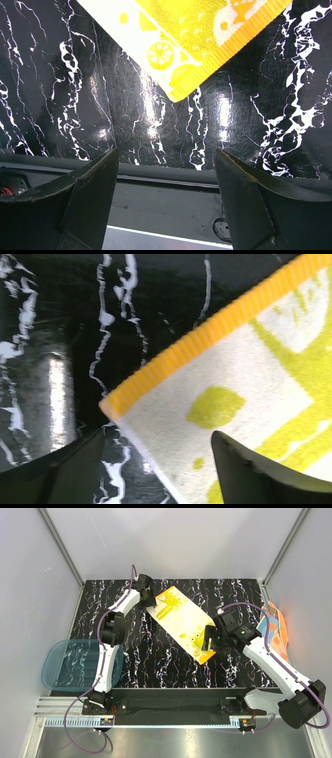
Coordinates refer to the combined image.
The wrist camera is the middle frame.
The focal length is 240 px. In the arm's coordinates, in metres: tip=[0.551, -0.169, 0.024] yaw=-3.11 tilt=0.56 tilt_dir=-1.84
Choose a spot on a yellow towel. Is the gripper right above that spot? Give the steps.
Yellow towel: at (252, 376)
Where the gripper would land: (155, 429)
Offset right in the image ≈ 0.062 m
Offset up in the image ≈ 0.034 m
Image right, in the arm's axes = (cos(yaw), sin(yaw)) = (cos(-3.11), sin(-3.11)) = (-1.000, -0.032)
Image up, in the arm's axes = (-sin(yaw), cos(yaw)) = (0.032, -1.000)
Move = offset right · image right + offset up · image up = 0.062 · (-1.000, -0.032) + 0.034 · (0.032, -1.000) = (-0.061, -0.036) m
New position = tip + move = (0.551, -0.169) + (-0.061, -0.036) = (0.490, -0.205) m
Distance to move = √((-0.061)² + (-0.036)²) = 0.071 m
Lined up (within 0.02 m)? 0.071 ≥ 0.02, so no
